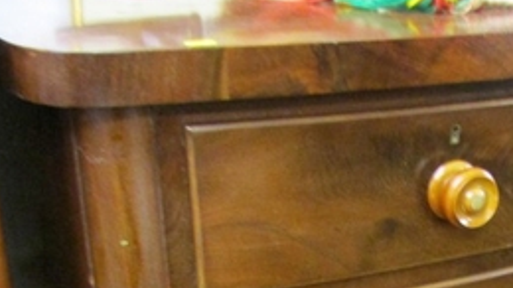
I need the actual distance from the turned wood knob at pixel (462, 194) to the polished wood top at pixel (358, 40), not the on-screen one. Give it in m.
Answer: around 0.2 metres
